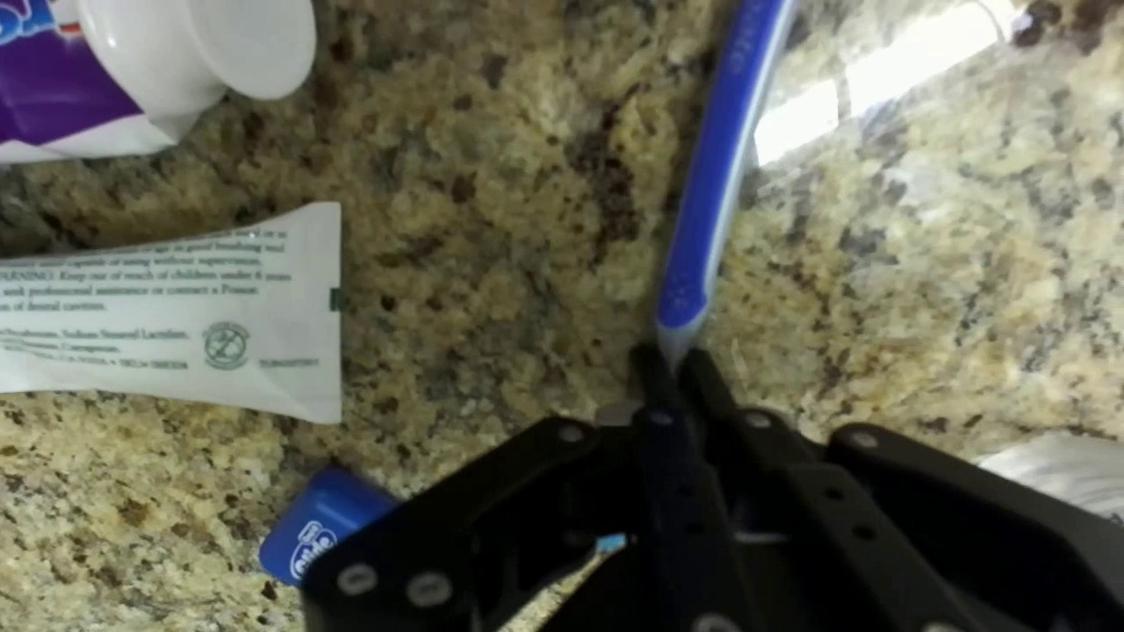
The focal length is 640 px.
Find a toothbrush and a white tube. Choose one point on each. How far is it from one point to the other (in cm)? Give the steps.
Toothbrush: pixel (723, 175), depth ~ 14.2 cm
White tube: pixel (176, 320), depth ~ 14.2 cm
Gap across the image ~ 12.4 cm
Depth gap = 14.2 - 14.2 = 0.0 cm
Distance = sqrt(gap across the image**2 + depth gap**2) = sqrt(12.4**2 + 0.0**2) = 12.4 cm
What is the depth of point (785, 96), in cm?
14.2
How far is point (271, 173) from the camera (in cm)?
15.8
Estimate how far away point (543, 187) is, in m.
0.15
